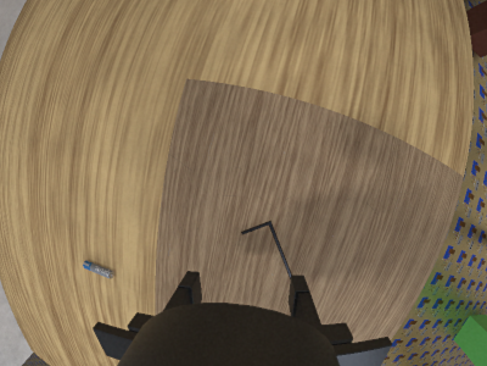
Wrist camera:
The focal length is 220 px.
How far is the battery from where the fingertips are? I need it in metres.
Distance is 0.189 m.
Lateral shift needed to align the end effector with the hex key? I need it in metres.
Around 0.023 m right.
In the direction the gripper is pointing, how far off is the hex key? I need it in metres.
Around 0.067 m forward.
